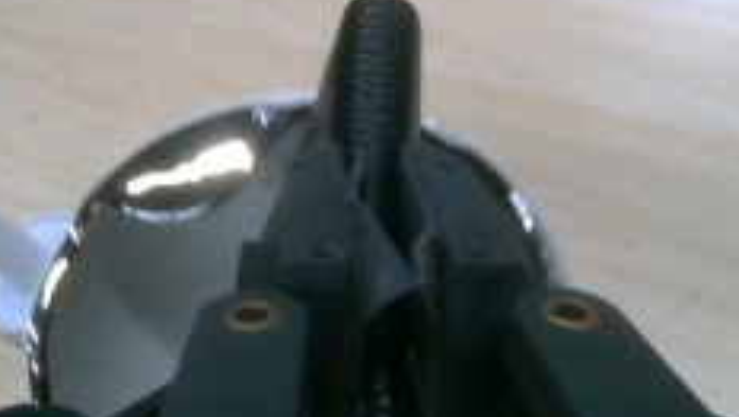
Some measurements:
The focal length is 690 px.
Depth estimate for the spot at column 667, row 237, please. Estimated at 252 mm.
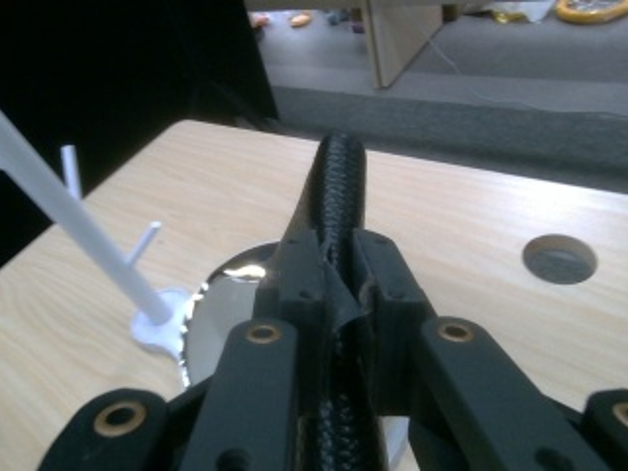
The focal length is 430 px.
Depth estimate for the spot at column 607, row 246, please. Estimated at 344 mm.
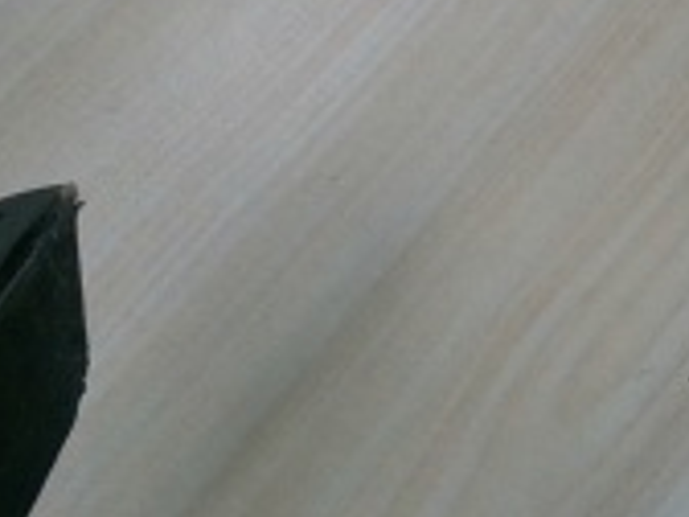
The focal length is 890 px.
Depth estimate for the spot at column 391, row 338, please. Estimated at 173 mm.
